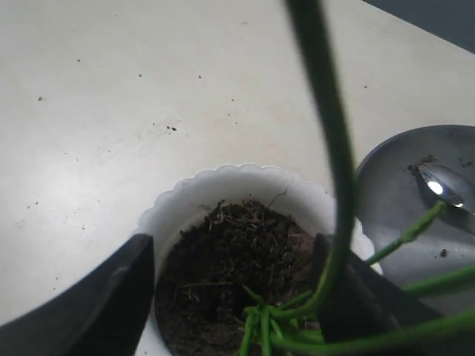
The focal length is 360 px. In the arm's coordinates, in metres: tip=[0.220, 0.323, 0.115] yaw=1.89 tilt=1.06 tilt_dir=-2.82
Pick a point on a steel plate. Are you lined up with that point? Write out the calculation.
Steel plate: at (393, 193)
Going straight down, the gripper lands at: (232, 331)
Error right in the image: about 0.127 m
Error up in the image: about 0.116 m
Image right, in the arm's axes = (cos(yaw), sin(yaw)) = (cos(1.89), sin(1.89)) = (-0.314, 0.949)
Image up, in the arm's axes = (-sin(yaw), cos(yaw)) = (-0.949, -0.314)
Move = error right * image right + error up * image up = 0.127 * (-0.314, 0.949) + 0.116 * (-0.949, -0.314) = (-0.150, 0.084) m
Goal = tip + move = (0.220, 0.323) + (-0.150, 0.084) = (0.070, 0.407) m
Distance to move = sqrt((-0.150)^2 + 0.084^2) = 0.172 m
Lined up (within 0.02 m)? 0.172 >= 0.02, so no
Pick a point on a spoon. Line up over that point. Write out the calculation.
Spoon: at (445, 186)
Going straight down, the gripper lands at: (232, 331)
Error right in the image: about 0.167 m
Error up in the image: about 0.120 m
Image right, in the arm's axes = (cos(yaw), sin(yaw)) = (cos(1.89), sin(1.89)) = (-0.314, 0.949)
Image up, in the arm's axes = (-sin(yaw), cos(yaw)) = (-0.949, -0.314)
Move = error right * image right + error up * image up = 0.167 * (-0.314, 0.949) + 0.120 * (-0.949, -0.314) = (-0.166, 0.121) m
Goal = tip + move = (0.220, 0.323) + (-0.166, 0.121) = (0.054, 0.444) m
Distance to move = sqrt((-0.166)^2 + 0.121^2) = 0.205 m
Lined up before the move (within 0.02 m)? 0.205 >= 0.02, so no
